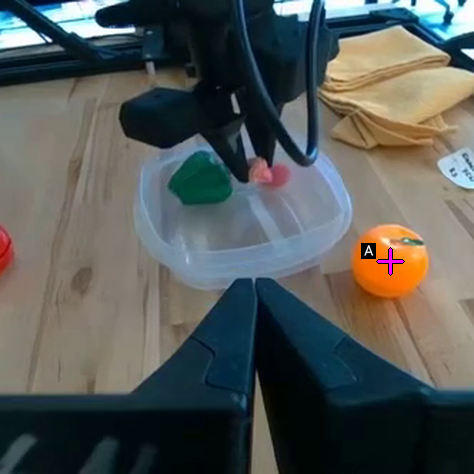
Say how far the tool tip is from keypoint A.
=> 9.7in
